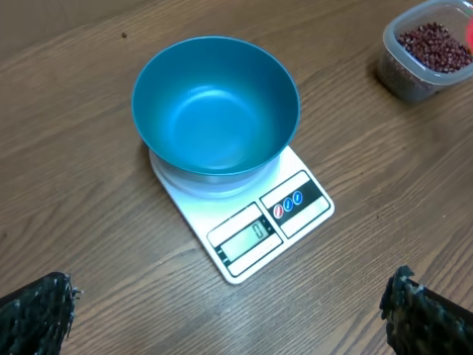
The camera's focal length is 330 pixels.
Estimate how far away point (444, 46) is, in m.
0.471
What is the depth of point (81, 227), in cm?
36.5
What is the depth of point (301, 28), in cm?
52.0
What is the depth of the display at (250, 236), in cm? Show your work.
True size ≈ 5.1 cm
Edges: (225, 253), (264, 227)
Apparent size = √((264 − 225)² + (253 − 227)²) = 47 px
Distance = focal length × true size / apparent size = 330 × 5.1 / 47 = 35.8 cm
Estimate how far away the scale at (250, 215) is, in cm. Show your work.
True size ≈ 14.9 cm
Edges: (188, 222), (291, 150)
Apparent size = √((291 − 188)² + (222 − 150)²) = 126 px
Distance = focal length × true size / apparent size = 330 × 14.9 / 126 = 39.0 cm
